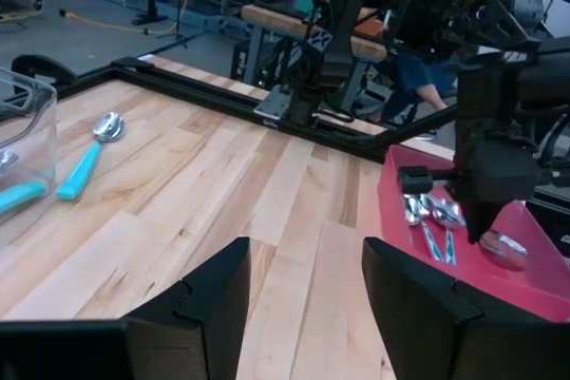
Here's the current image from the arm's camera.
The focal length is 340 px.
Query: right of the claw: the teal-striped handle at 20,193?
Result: no
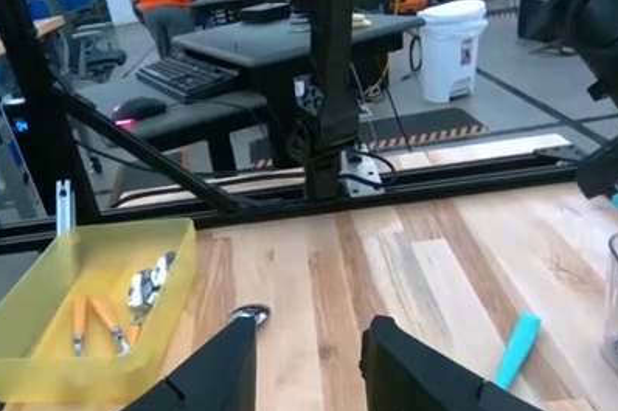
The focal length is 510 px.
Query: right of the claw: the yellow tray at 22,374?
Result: no
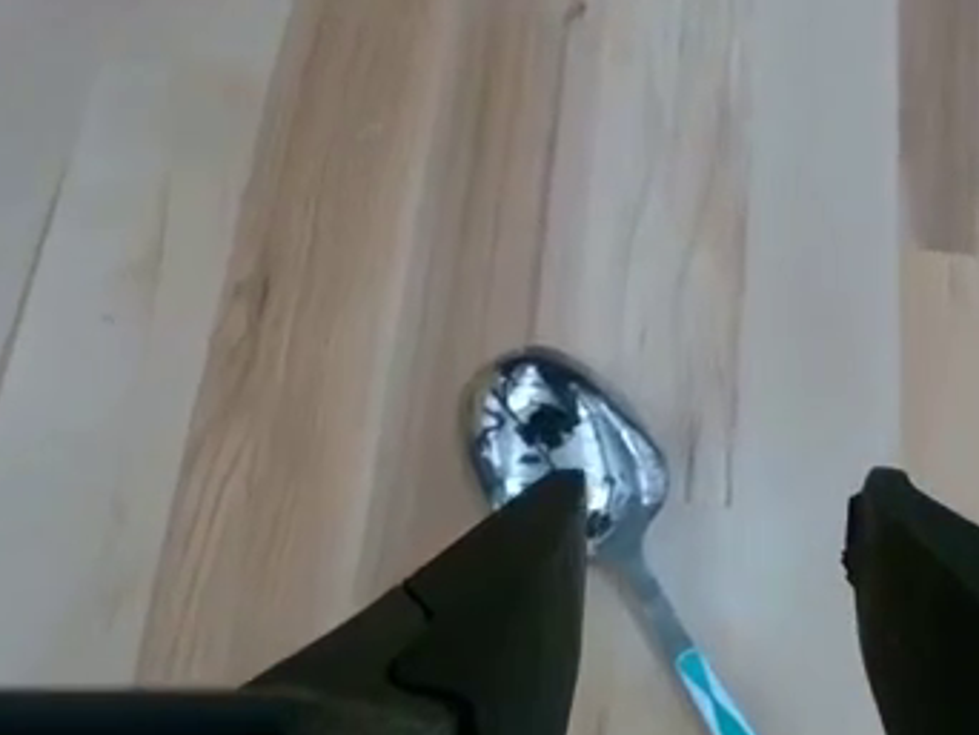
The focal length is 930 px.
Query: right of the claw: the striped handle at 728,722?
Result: yes
